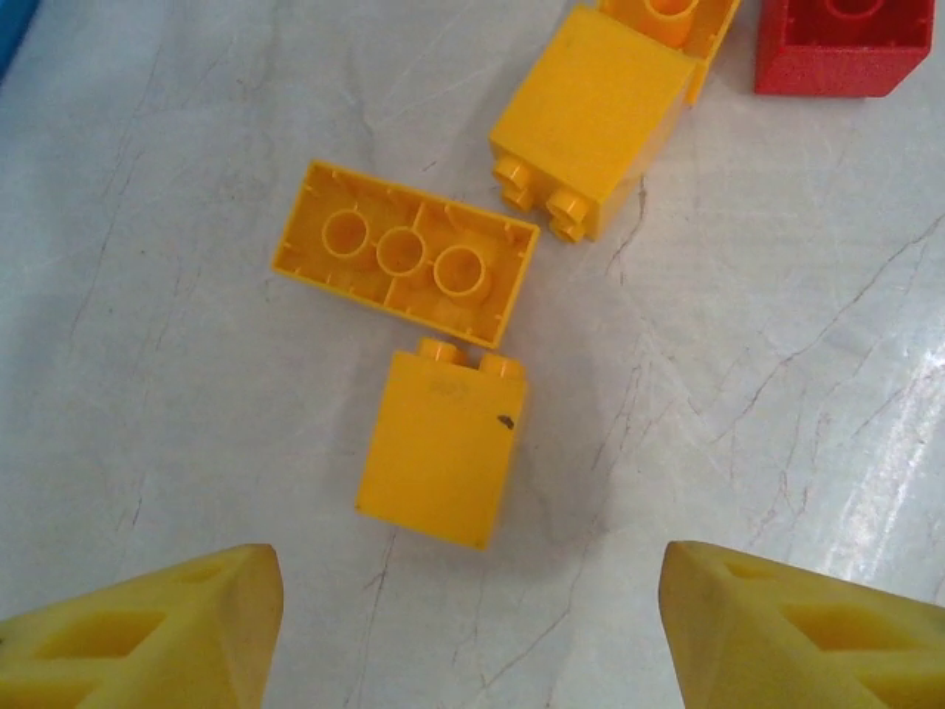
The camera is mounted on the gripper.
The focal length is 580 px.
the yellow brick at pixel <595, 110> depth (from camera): 5.2 in.
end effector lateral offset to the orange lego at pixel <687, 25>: Right: 2.1 in.
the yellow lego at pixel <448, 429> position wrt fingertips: Left: 0.2 in / up: 0.0 in / forward: 1.6 in.
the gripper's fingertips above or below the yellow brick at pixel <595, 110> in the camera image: Below.
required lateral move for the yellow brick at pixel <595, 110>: Right.
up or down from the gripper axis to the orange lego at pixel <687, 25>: Up.
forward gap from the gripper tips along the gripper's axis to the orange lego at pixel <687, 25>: 3.7 in.
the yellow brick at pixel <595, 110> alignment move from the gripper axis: Right: 1.2 in / up: 2.6 in.
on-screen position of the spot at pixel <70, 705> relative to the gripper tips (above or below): Below.
